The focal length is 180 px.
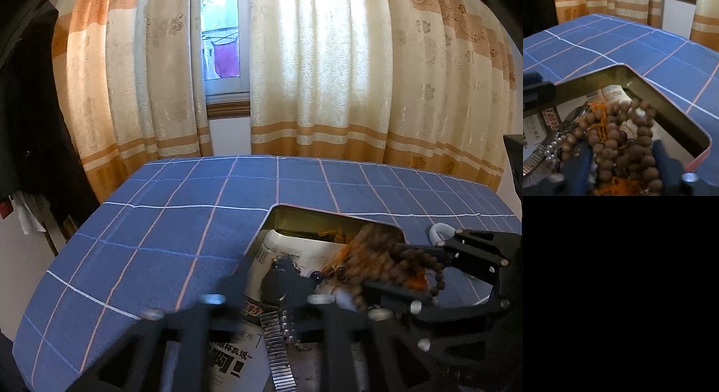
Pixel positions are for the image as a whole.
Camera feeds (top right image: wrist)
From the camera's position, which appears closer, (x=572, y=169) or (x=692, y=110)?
(x=572, y=169)

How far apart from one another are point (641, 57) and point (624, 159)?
0.24 metres

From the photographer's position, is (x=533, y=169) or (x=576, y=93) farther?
(x=576, y=93)

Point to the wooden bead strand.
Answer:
(622, 151)

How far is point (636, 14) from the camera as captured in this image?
0.70 m

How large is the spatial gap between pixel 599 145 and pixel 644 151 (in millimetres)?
27

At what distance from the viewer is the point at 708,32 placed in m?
0.61

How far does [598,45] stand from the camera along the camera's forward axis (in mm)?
348

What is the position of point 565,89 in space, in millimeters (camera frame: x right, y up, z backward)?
(-65, 10, -196)

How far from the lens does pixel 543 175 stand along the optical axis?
0.488ft

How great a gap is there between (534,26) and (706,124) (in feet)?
3.45

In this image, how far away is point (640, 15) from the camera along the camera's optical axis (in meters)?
0.69

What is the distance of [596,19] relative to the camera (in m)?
0.50

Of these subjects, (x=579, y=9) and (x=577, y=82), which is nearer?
(x=577, y=82)

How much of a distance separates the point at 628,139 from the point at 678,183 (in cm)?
4.5

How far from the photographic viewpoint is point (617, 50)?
333 millimetres

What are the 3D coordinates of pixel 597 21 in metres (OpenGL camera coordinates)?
(-0.069, 0.224, -0.477)

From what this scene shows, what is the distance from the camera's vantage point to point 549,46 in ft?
1.16
